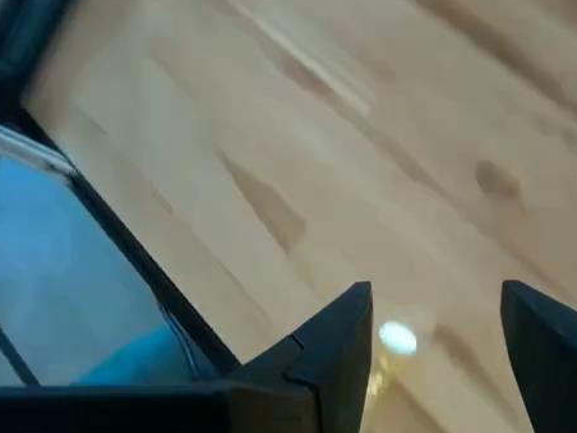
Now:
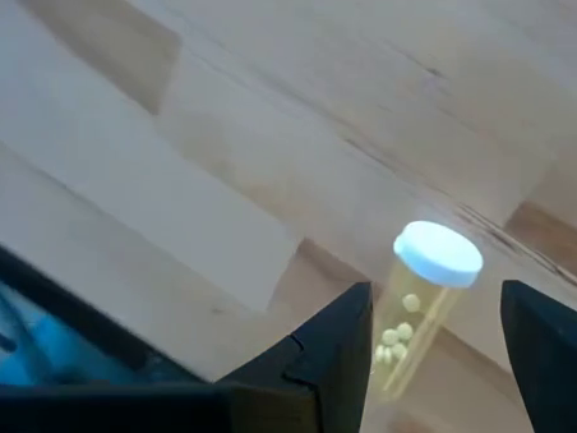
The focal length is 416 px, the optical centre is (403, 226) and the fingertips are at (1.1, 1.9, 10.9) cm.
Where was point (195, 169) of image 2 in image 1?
[299, 282]
